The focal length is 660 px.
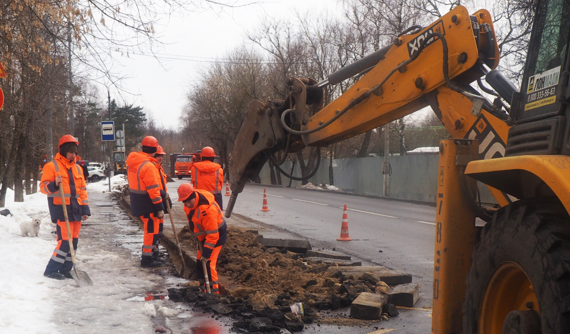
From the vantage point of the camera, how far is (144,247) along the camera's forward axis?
1076 centimetres

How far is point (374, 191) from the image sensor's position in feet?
119

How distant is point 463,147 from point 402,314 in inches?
156

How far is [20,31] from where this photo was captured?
36.3ft

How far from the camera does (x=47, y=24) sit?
1186 centimetres

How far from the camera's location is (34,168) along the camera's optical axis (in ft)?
112

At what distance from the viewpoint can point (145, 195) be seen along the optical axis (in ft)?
35.7

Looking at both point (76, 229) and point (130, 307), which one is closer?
point (130, 307)

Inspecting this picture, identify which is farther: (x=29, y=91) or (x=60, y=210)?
(x=29, y=91)

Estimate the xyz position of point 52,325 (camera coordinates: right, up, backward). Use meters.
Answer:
(-2.25, -1.54, -6.31)

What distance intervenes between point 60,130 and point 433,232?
2109cm

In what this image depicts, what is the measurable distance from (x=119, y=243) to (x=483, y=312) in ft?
36.3

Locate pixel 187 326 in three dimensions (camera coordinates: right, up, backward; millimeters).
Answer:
(-997, -1638, -6709)

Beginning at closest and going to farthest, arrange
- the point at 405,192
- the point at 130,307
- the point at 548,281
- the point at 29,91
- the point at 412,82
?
the point at 548,281
the point at 412,82
the point at 130,307
the point at 29,91
the point at 405,192

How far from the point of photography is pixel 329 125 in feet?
18.0

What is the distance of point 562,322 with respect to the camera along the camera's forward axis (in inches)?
106

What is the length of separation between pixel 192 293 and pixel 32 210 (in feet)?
44.6

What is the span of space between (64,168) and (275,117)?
4.51 m

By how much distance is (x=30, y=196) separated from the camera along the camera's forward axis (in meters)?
30.0

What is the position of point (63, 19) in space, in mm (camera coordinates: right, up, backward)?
(-3334, 2222, -9990)

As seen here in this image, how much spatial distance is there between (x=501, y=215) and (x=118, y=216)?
1821 centimetres

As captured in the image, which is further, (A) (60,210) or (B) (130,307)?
(A) (60,210)

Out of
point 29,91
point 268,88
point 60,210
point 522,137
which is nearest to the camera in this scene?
point 522,137
